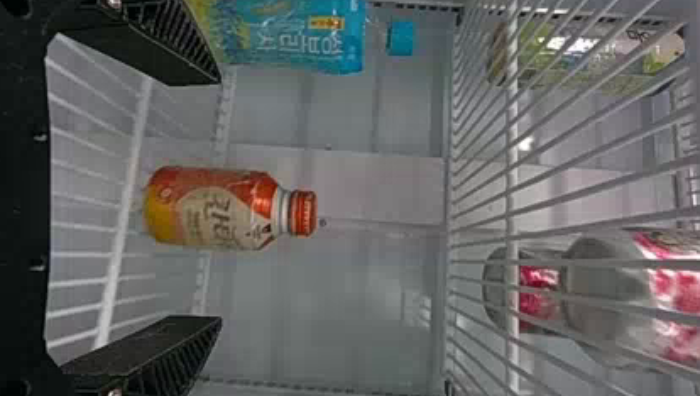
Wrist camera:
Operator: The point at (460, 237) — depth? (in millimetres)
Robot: About 431 millimetres.
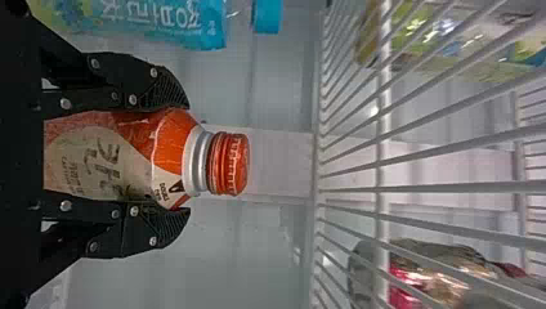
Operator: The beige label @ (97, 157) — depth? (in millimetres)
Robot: About 154 millimetres.
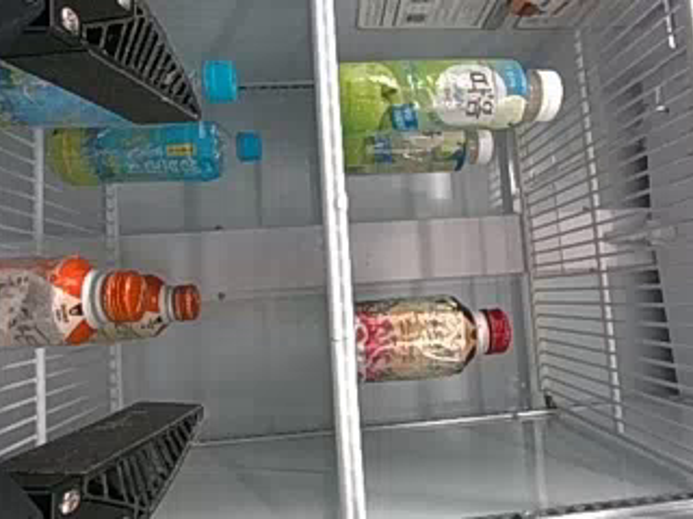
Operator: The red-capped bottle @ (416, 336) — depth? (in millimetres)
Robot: About 356 millimetres.
